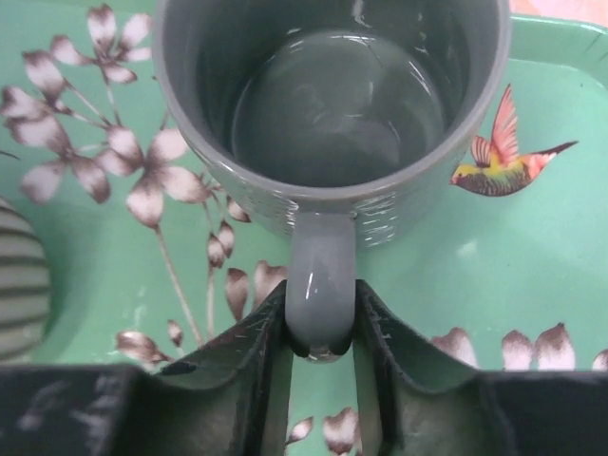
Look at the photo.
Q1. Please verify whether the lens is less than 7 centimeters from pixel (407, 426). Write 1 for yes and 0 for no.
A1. 1

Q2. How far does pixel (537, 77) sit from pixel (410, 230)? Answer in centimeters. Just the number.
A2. 9.1

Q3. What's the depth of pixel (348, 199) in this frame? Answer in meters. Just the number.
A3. 0.100

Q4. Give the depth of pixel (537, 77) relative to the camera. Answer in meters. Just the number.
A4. 0.178

